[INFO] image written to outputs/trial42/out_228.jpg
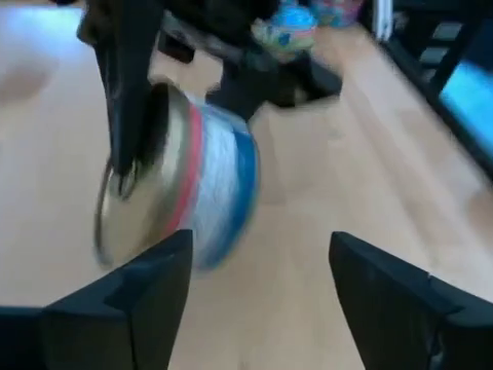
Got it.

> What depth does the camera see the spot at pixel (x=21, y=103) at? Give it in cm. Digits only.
31.2
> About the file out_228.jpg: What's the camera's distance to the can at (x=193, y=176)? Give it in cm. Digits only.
13.3
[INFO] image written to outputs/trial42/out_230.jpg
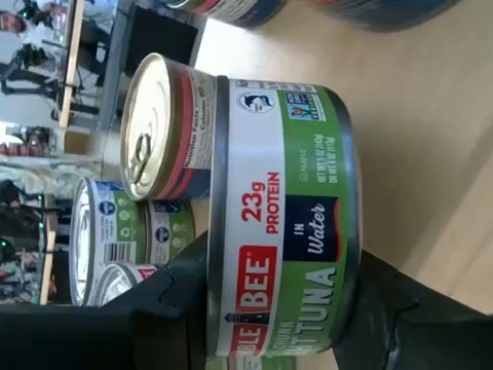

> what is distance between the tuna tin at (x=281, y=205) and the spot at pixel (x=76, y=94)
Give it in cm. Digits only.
310.7
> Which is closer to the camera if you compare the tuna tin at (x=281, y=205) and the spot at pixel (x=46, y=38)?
tuna tin at (x=281, y=205)
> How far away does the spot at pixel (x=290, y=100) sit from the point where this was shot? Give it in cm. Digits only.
8.4
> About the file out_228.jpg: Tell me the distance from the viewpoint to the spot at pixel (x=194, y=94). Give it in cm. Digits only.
35.1
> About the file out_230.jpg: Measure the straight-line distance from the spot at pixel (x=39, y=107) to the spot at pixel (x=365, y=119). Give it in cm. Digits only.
407.8
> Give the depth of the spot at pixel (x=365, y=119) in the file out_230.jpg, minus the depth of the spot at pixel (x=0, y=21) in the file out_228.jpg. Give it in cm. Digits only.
-30.2
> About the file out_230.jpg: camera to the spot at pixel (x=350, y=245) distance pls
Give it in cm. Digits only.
7.2
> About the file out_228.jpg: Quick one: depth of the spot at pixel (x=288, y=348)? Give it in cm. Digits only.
18.6
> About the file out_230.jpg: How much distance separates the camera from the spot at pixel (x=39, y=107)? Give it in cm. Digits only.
342.7
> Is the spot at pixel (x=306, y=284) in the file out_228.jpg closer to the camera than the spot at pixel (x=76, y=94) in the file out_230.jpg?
Yes
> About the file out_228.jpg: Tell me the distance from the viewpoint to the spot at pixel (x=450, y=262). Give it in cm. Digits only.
23.8
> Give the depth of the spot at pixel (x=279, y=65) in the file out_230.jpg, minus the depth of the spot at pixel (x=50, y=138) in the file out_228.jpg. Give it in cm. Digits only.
-12.1
